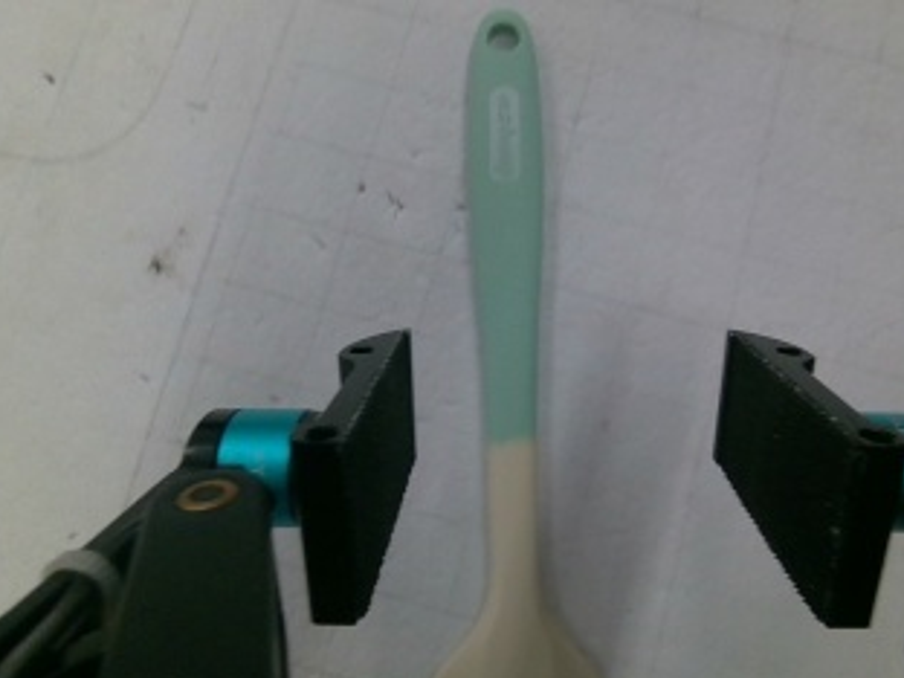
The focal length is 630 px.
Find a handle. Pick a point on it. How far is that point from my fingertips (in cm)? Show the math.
Where the fingertips would meet: pixel (560, 389), depth ≈ 11.4 cm
Handle: pixel (505, 175), depth ≈ 15.4 cm
Ahead = object depth - fingertip depth = 15.4 - 11.4 = 4.0 cm
Right of the fingertips ≈ -1.0 cm
Down from the fingertips ≈ -5.0 cm
Straight-line distance = √(ahead² + right² + down²) = √(4.0² + (-1.0)² + (-5.0)²) = 6.5 cm
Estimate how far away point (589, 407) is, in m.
0.148
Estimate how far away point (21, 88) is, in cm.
15.8
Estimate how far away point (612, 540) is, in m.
0.144
